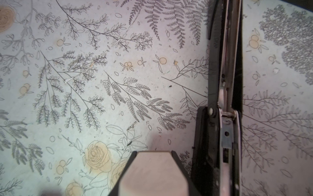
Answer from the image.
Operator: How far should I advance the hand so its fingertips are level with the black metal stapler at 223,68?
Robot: About 0.038 meters.
